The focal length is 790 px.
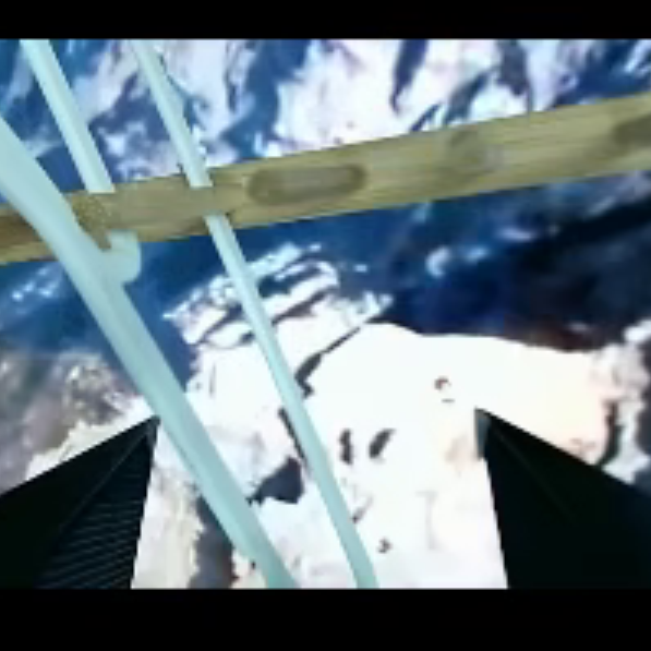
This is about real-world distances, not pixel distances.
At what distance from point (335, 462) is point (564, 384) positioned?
0.07 metres

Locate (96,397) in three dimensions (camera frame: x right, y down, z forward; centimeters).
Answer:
(-7.9, 2.5, 26.9)

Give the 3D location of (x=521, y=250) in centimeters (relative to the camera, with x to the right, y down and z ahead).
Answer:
(5.5, -2.1, 22.4)

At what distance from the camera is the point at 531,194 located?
221 mm

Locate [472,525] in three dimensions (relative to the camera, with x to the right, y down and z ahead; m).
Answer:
(0.045, 0.061, 0.241)

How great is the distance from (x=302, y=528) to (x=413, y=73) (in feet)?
0.48

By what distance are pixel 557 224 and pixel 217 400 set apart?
0.389 ft

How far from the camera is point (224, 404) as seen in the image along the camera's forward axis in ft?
0.84

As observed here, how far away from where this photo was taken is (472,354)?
0.23 m

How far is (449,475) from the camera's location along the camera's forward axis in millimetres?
240

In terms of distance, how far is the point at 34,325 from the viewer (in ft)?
0.89

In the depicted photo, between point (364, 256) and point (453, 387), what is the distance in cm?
4.7

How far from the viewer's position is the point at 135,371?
263 millimetres

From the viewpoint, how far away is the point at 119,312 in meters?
0.26

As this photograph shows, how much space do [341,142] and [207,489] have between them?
12.2cm

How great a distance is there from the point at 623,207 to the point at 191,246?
128mm

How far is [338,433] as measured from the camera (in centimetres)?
24.8

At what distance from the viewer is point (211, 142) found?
0.798 ft
